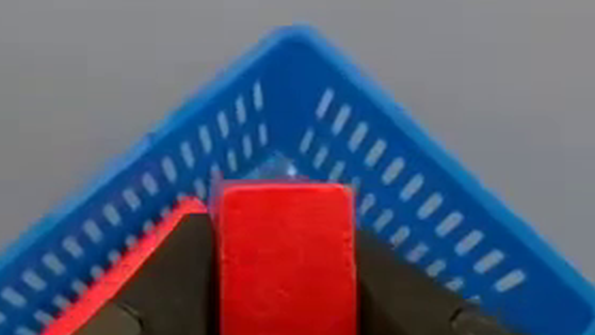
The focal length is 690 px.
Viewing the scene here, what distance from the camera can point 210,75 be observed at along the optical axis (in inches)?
9.63

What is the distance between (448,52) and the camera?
0.256 metres

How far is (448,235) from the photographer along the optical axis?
0.190 metres

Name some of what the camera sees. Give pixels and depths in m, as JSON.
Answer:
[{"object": "magenta-red block", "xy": [284, 310], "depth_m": 0.077}]

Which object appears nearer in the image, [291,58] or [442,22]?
[291,58]

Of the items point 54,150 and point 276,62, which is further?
point 54,150

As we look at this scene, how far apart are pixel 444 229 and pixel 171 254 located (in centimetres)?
11.6

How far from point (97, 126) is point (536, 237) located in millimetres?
142

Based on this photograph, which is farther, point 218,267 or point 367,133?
point 367,133

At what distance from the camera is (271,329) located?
0.077 m

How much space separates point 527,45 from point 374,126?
9.9cm

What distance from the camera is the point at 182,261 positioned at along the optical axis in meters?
0.085

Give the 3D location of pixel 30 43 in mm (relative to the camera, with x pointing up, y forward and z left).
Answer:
(46, 242, 99)

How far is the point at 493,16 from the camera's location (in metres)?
0.262

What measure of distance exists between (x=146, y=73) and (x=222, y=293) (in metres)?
0.178

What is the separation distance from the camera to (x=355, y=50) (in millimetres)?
253

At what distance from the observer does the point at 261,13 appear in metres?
0.254

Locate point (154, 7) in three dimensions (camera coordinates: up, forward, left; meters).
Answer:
(0.060, 0.251, 0.054)
